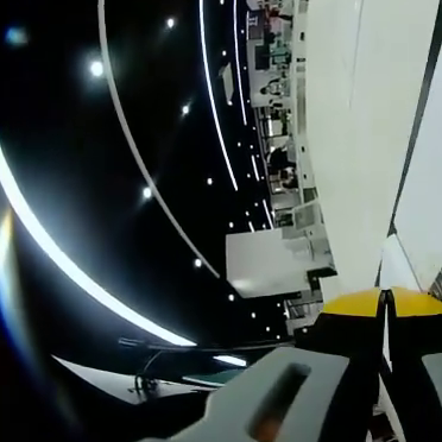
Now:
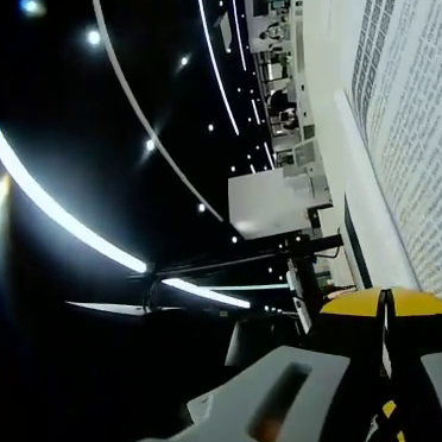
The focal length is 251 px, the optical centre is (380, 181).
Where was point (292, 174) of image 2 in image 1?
[291, 236]
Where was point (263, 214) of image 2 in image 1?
[261, 274]
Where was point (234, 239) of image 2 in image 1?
[231, 297]
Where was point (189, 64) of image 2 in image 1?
[190, 113]
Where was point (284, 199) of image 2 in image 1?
[283, 260]
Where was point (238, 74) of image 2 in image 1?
[238, 128]
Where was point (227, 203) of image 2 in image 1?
[224, 260]
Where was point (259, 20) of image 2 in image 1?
[260, 75]
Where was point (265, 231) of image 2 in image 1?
[263, 290]
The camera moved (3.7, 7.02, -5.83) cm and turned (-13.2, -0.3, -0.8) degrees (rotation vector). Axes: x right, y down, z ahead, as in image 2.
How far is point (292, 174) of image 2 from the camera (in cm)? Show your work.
In image 1: (291, 236)
Lens distortion: too large to triangulate
Estimated depth ≈ 366.7 cm
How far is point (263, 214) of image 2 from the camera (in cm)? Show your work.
In image 1: (261, 274)
Lens distortion: too large to triangulate
Estimated depth ≈ 405.6 cm
